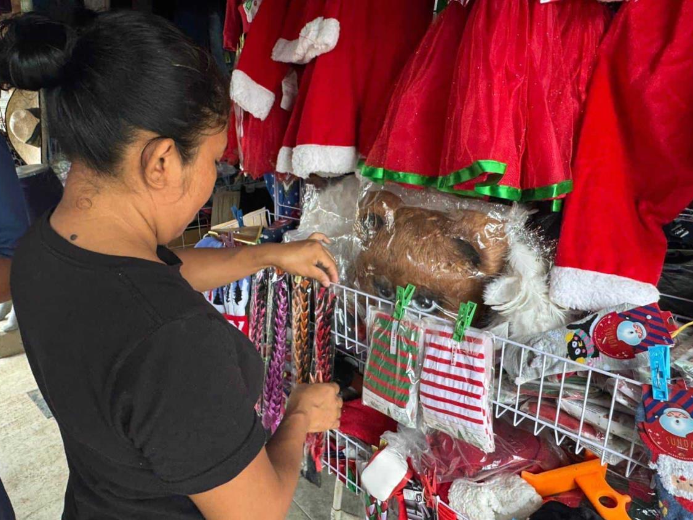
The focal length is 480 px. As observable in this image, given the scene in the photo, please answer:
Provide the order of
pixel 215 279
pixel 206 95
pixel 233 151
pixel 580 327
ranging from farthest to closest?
pixel 233 151 → pixel 215 279 → pixel 580 327 → pixel 206 95

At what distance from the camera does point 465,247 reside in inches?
33.7

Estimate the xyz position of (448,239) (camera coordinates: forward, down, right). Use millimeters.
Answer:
(871, -38, 186)

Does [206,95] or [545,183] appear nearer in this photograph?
[206,95]

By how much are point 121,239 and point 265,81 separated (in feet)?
2.93

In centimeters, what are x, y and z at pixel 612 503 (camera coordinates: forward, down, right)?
(81, 41, 45)

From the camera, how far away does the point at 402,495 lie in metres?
1.00

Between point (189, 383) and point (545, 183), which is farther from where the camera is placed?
point (545, 183)

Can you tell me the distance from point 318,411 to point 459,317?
283 millimetres

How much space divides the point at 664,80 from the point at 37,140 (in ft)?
11.3

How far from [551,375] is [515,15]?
58 cm

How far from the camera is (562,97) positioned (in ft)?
2.61

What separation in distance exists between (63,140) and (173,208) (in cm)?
15

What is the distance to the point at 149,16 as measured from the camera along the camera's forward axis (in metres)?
0.59

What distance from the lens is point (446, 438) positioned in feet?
3.21

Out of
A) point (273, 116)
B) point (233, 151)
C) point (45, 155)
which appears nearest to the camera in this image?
point (273, 116)

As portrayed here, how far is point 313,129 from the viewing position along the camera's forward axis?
3.56 feet

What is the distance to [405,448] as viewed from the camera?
0.99 metres

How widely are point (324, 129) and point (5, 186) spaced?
0.76 meters

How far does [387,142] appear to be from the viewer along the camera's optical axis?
900 mm

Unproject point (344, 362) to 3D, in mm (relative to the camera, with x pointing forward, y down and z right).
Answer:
(1369, 294, -7)

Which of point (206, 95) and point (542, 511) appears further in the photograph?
point (542, 511)

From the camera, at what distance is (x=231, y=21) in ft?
5.38
